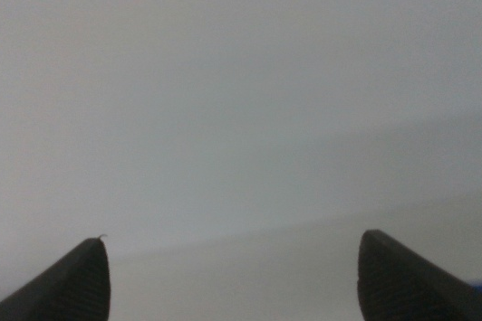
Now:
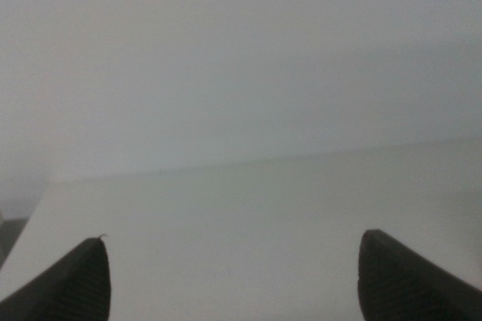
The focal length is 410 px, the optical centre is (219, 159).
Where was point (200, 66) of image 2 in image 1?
[195, 164]
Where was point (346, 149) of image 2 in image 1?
[327, 216]
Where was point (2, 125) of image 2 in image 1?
[23, 225]
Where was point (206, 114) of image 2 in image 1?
[202, 200]
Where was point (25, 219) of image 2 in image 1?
hidden
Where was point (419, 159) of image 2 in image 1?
[390, 227]
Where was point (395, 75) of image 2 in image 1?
[367, 156]
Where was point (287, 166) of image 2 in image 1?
[276, 239]
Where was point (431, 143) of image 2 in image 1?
[402, 205]
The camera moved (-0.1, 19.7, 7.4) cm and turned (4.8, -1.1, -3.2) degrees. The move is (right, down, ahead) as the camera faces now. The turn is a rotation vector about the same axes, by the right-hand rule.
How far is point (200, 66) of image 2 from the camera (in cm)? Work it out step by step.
In image 1: (195, 164)
Lens distortion: small
With the camera's turn undone = (195, 164) rotated by (-4.8, 1.1, 3.2) degrees = (202, 197)
Shift in y = 197 - 66 = 131 px
Pixels from centre = 197 - 159 = 38 px
Depth = (focal length * move down - pixels from centre * move ahead) / shift = (410 * 19.7 - 38 * 7.4) / 131 = (8077 - 281.2) / 131 = 7795.8 / 131 = 59.5 cm
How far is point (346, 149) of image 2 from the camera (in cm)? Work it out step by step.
In image 1: (327, 216)
Lens distortion: small
With the camera's turn undone = (327, 216) rotated by (-4.8, 1.1, 3.2) degrees = (333, 258)
Shift in y = 258 - 149 = 109 px
Pixels from centre = 258 - 159 = 99 px
Depth = (focal length * move down - pixels from centre * move ahead) / shift = (410 * 19.7 - 99 * 7.4) / 109 = (8077 - 732.6) / 109 = 7344.4 / 109 = 67.4 cm
